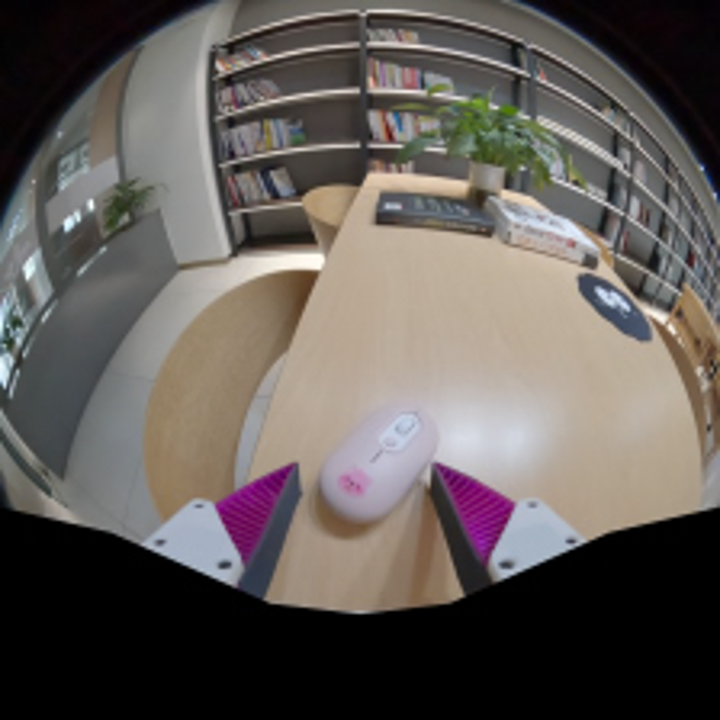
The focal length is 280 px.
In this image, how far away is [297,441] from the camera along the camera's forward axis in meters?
0.222

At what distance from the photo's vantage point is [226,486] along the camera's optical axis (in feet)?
1.069

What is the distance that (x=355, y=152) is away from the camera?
1.714 meters

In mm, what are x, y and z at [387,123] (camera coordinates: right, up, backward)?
(177, 1571, -1366)

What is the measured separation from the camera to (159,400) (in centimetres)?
27.2

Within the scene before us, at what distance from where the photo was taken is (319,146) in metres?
1.454

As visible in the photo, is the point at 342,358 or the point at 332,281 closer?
the point at 342,358

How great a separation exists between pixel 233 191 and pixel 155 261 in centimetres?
89.2

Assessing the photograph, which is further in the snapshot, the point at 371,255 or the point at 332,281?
the point at 371,255

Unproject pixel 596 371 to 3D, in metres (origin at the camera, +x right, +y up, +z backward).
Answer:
(0.301, -0.016, -0.263)

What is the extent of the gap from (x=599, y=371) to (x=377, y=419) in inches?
11.97

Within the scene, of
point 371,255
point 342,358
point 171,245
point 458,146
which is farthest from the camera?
point 171,245

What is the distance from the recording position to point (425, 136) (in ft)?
1.709

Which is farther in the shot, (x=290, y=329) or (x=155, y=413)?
(x=290, y=329)

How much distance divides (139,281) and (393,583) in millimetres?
2493

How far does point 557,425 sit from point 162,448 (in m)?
0.422

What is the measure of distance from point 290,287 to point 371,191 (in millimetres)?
463

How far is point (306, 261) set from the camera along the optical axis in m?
2.044

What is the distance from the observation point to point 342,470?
0.167 metres

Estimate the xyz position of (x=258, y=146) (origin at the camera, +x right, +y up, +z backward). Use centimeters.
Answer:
(-75.1, 156.6, -151.0)

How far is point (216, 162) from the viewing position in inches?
58.48

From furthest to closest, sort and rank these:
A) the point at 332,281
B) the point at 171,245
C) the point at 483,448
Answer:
the point at 171,245
the point at 332,281
the point at 483,448

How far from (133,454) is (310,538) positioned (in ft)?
4.597
